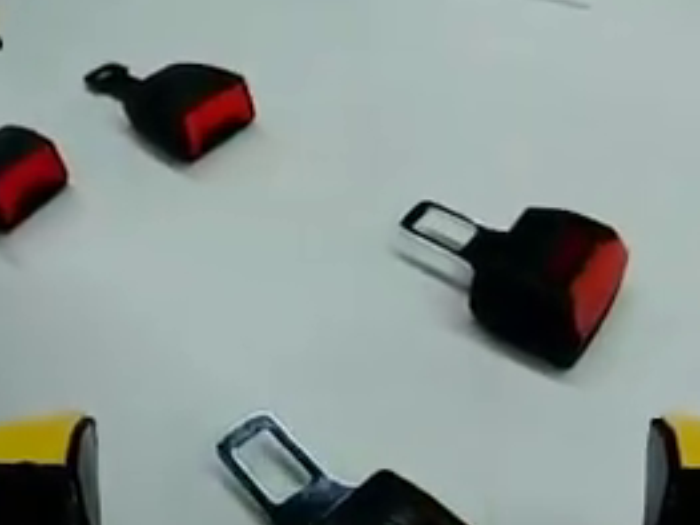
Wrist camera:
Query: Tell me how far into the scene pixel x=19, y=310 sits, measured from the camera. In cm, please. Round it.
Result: 23
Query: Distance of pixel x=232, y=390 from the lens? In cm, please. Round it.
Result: 20
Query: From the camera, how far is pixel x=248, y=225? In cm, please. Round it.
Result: 26
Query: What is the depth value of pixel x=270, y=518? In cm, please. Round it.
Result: 17
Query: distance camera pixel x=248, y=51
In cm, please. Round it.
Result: 39
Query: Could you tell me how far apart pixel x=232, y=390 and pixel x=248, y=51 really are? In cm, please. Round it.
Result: 27
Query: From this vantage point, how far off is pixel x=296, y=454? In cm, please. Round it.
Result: 18
